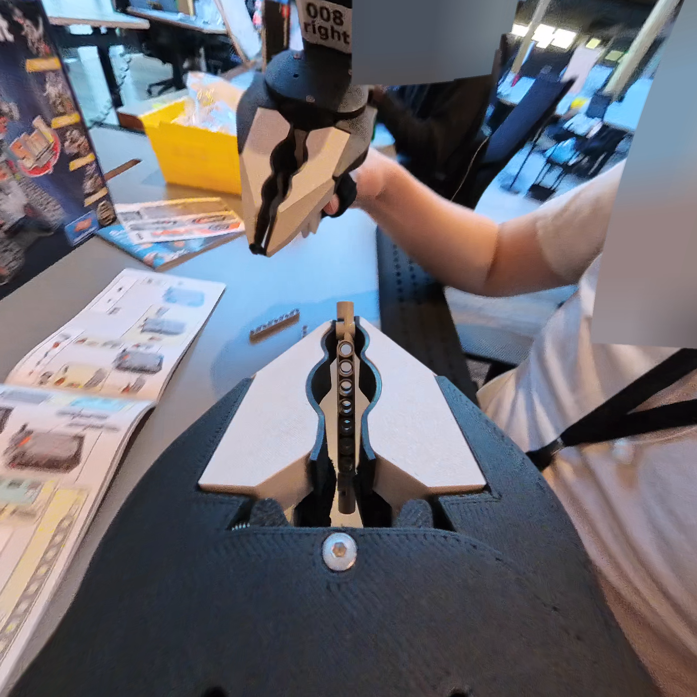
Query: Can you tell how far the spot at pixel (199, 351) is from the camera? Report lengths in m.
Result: approx. 0.310 m
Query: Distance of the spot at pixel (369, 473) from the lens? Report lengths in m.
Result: approx. 0.076 m
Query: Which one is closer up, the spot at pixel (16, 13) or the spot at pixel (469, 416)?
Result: the spot at pixel (469, 416)
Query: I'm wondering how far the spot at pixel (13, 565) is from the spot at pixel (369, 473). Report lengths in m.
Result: approx. 0.248 m
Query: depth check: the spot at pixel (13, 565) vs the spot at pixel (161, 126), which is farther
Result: the spot at pixel (161, 126)
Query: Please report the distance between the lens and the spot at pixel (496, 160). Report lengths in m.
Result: approx. 1.057 m
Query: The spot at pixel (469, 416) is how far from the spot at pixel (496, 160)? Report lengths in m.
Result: approx. 1.300 m
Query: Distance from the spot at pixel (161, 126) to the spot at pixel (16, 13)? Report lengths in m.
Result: approx. 0.225 m
